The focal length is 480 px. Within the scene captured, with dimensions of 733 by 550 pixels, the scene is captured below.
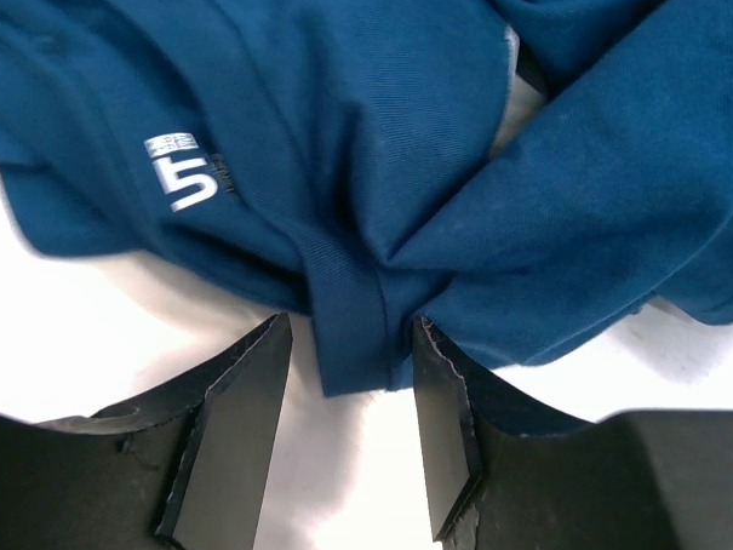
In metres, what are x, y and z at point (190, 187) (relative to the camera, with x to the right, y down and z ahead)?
(-0.047, -0.023, 0.126)

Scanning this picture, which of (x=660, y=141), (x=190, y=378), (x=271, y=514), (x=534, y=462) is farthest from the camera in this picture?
(x=271, y=514)

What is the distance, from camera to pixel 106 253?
0.151 meters

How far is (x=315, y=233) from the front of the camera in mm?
137

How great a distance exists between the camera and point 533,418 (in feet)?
0.242

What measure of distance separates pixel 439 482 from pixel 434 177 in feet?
0.263

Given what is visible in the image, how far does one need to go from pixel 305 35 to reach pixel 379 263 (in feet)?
0.212

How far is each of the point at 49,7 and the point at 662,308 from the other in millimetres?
257

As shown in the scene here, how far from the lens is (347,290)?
13.7 centimetres

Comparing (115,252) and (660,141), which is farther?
(115,252)

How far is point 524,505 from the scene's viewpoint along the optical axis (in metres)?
0.055

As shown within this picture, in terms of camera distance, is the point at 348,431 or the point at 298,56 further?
the point at 348,431

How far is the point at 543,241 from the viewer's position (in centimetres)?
13.4

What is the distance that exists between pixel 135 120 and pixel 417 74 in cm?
7.8

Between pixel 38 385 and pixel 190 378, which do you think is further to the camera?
pixel 38 385

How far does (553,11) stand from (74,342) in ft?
0.565

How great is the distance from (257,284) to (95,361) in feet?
0.182

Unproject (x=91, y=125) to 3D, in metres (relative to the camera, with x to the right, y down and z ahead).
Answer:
(-0.074, -0.040, 0.128)

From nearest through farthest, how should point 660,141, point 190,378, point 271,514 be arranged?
point 190,378 < point 660,141 < point 271,514

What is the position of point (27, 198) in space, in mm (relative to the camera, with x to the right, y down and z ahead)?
(-105, -24, 146)

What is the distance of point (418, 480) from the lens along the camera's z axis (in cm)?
16.7

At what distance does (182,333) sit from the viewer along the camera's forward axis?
154 mm

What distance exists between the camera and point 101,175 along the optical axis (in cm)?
13.5
